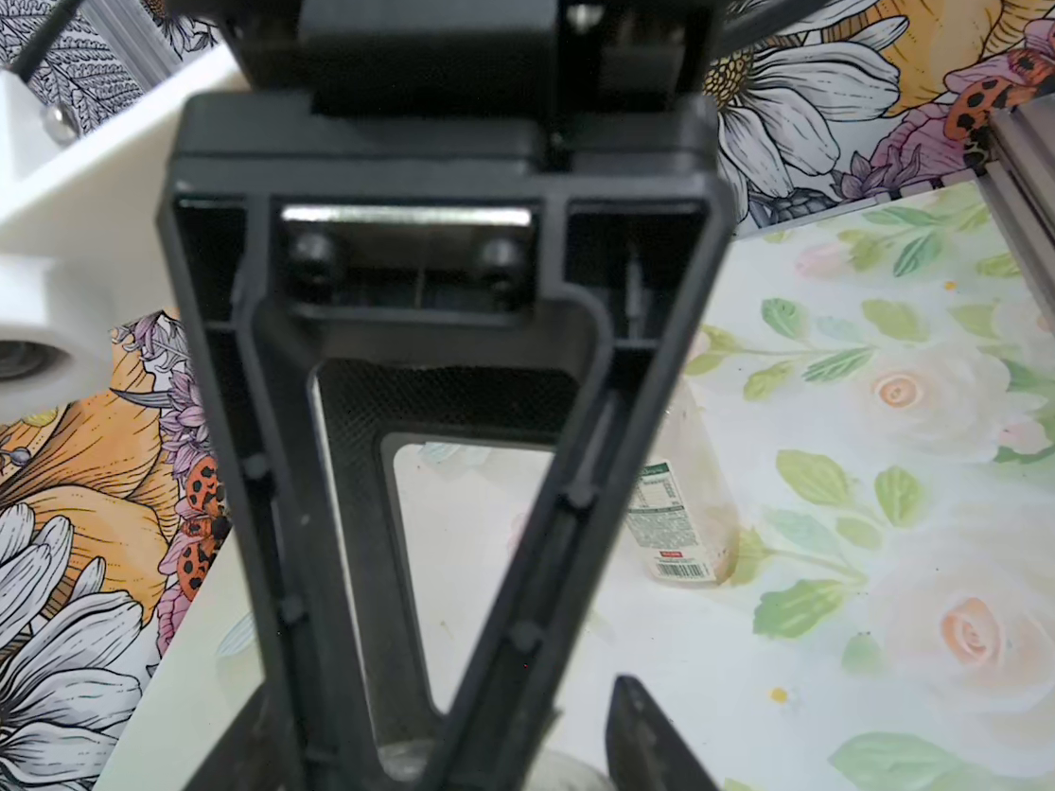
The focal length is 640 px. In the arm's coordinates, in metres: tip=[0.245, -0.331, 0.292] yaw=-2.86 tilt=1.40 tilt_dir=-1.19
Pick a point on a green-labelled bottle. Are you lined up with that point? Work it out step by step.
Green-labelled bottle: pixel (681, 506)
Where the gripper would land if it went straight down: (456, 717)
Error right in the image ~ 0.026 m
Error up in the image ~ 0.180 m
Image right, in the arm's axes = (cos(yaw), sin(yaw)) = (cos(-2.86), sin(-2.86)) = (-0.961, -0.278)
Image up, in the arm's axes = (-sin(yaw), cos(yaw)) = (0.278, -0.961)
Move = error right * image right + error up * image up = 0.026 * (-0.961, -0.278) + 0.180 * (0.278, -0.961) = (0.025, -0.180) m
Target = tip + move = (0.245, -0.331) + (0.025, -0.180) = (0.270, -0.511) m
Distance to move = sqrt(0.025**2 + (-0.180)**2) = 0.182 m
Lined up (within 0.02 m)? 0.182 >= 0.02, so no
